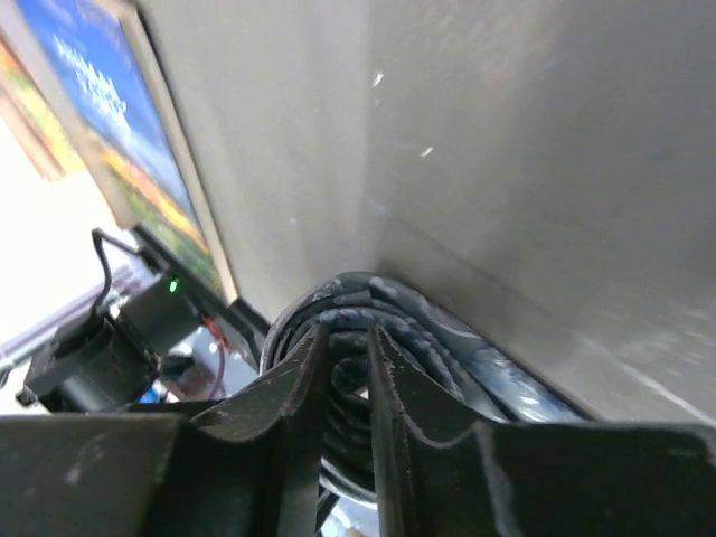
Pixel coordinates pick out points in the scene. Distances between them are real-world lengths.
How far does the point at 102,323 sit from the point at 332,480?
29.7 cm

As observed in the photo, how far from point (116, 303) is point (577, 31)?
1.501 feet

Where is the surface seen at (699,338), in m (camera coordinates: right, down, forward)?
(0.069, 0.013, 0.088)

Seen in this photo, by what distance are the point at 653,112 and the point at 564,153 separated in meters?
0.02

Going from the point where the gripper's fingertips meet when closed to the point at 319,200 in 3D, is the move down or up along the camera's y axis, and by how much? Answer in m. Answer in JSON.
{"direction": "up", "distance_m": 0.047}

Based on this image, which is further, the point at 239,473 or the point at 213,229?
the point at 213,229

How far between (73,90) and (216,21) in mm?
198

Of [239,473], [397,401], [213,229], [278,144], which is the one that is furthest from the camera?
[213,229]

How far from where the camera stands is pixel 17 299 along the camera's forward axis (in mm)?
644

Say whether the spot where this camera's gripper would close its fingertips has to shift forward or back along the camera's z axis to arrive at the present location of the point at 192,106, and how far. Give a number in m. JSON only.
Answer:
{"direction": "forward", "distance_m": 0.041}

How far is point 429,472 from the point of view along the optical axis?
0.05 metres

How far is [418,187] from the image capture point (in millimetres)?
120

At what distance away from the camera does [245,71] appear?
144 mm

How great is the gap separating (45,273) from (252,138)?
0.65m

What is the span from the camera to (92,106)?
26.9 centimetres

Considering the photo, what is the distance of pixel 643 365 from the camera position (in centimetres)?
10.2

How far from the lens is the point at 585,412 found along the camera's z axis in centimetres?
12.8

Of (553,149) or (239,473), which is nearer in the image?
(239,473)

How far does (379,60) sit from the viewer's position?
0.336 ft

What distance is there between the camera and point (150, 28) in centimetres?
17.3

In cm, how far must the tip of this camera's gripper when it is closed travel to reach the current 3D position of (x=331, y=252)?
4.4

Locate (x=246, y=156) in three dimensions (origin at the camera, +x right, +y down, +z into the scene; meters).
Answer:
(-0.046, -0.048, 0.182)

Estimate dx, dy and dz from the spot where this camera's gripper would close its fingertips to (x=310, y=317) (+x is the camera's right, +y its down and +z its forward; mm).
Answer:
(-14, -4, 11)

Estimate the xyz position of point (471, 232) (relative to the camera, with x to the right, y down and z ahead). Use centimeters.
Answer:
(3.0, -1.1, 11.6)

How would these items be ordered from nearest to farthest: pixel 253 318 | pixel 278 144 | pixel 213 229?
pixel 278 144 < pixel 213 229 < pixel 253 318

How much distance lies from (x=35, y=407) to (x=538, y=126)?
0.41 meters

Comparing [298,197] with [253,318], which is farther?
[253,318]
